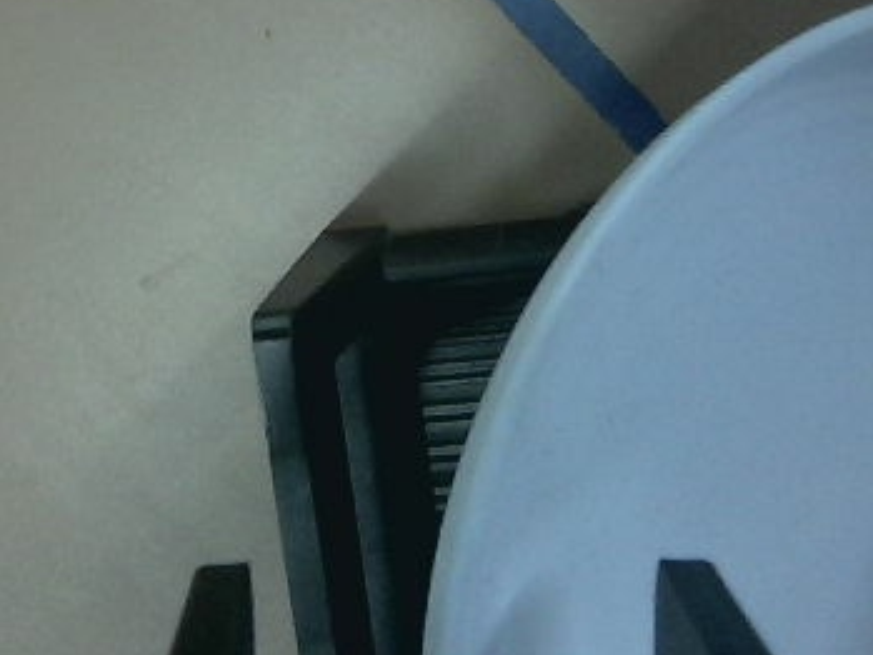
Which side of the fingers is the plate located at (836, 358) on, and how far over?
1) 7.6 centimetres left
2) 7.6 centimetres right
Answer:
2)
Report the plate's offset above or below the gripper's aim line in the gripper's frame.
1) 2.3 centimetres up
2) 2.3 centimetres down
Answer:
1)
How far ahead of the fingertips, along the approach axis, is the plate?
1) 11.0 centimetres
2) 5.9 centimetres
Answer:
2)
